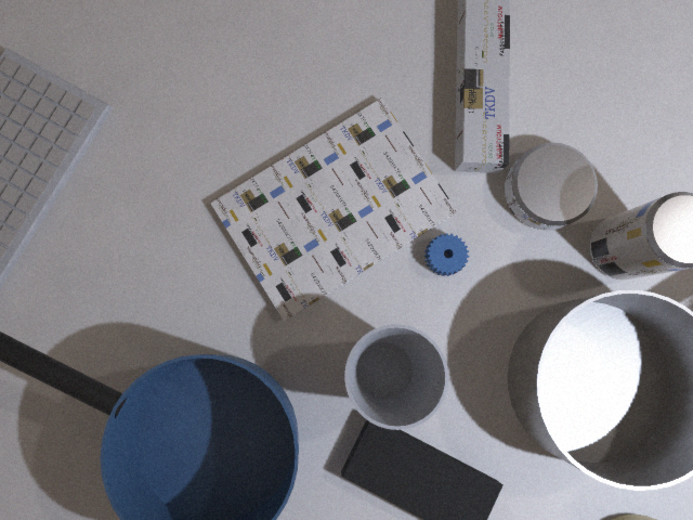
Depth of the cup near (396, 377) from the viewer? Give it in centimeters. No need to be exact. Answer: around 65cm
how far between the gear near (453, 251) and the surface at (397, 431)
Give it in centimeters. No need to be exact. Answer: around 18cm
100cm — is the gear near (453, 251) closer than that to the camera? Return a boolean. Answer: true
